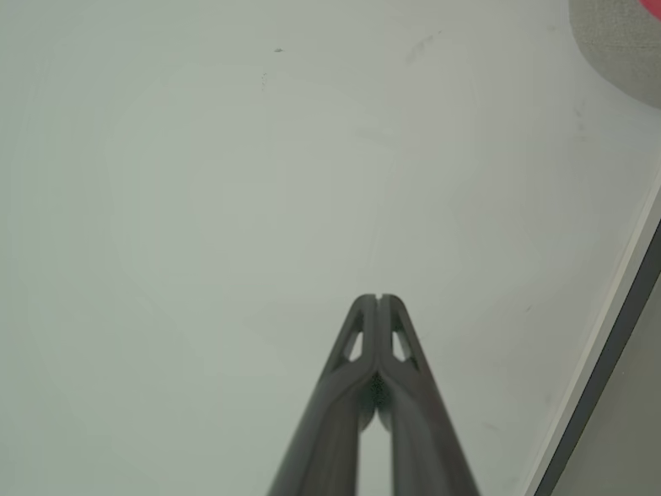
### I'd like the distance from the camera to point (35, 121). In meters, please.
The depth is 0.560 m.

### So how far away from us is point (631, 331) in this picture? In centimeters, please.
About 61.1 cm.

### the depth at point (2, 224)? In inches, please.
About 24.5 in.

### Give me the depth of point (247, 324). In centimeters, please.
Estimated at 66.4 cm.

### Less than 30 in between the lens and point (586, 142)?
yes

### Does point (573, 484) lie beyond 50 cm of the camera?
yes

